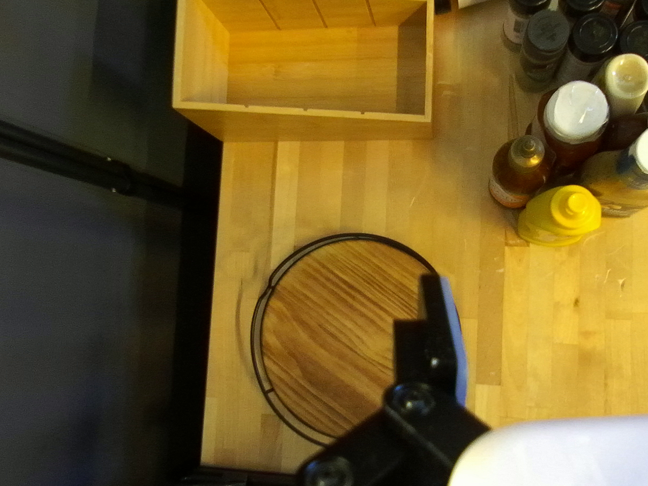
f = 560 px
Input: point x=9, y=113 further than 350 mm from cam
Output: yes
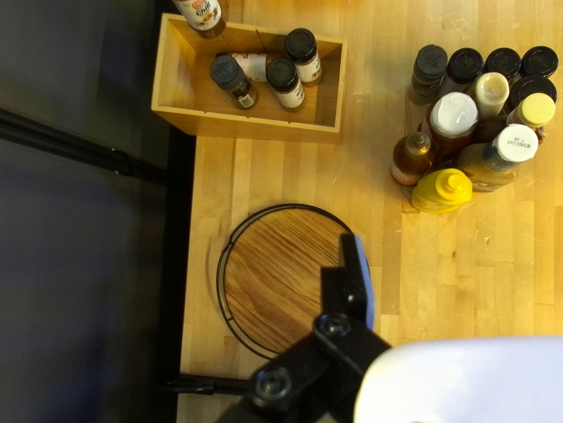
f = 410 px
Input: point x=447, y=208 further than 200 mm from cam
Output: yes
